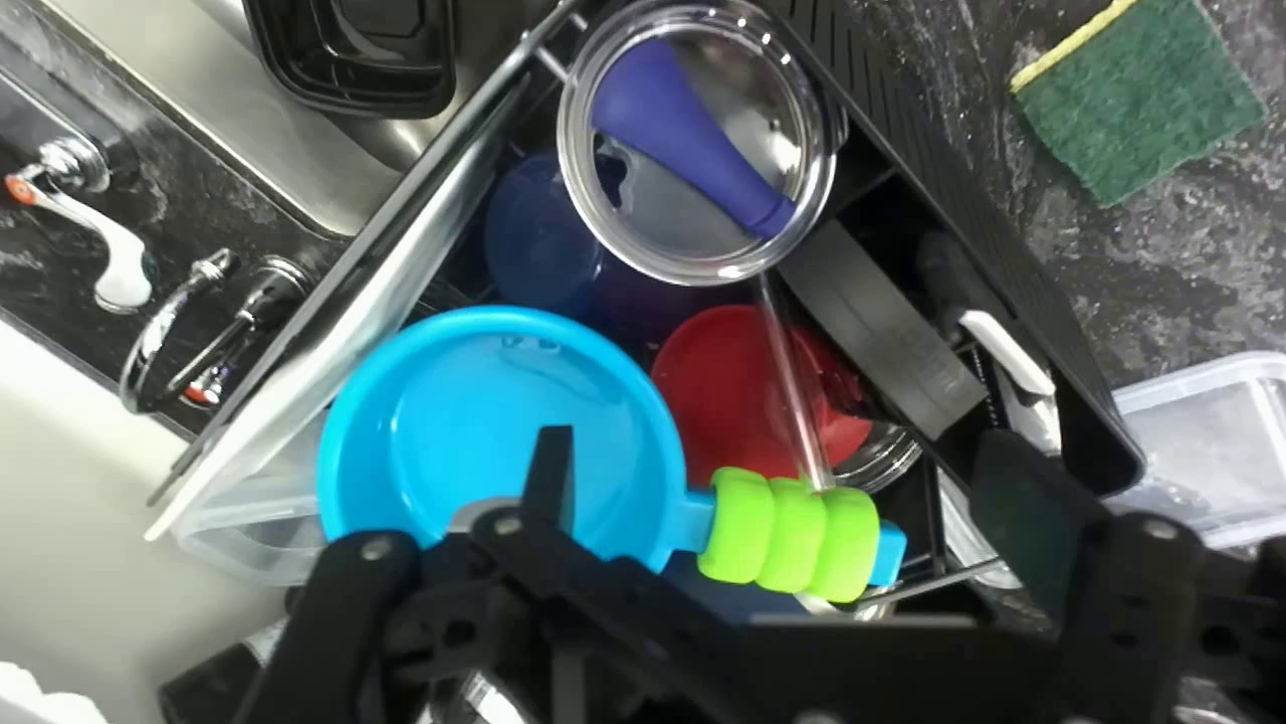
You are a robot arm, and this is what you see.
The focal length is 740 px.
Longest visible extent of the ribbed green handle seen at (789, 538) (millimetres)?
close to 53 millimeters
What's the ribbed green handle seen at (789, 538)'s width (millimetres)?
I'd put it at 37 millimeters.
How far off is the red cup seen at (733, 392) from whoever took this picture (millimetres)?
Somewhere near 302 millimeters.
